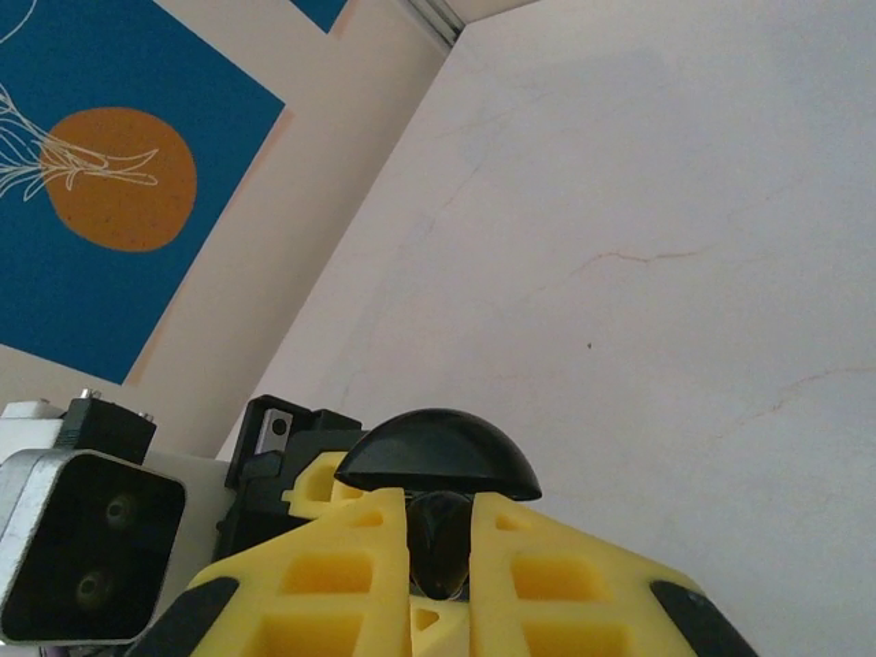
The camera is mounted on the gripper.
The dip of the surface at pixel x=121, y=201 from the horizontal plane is 90 deg.
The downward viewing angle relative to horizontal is 37 deg.
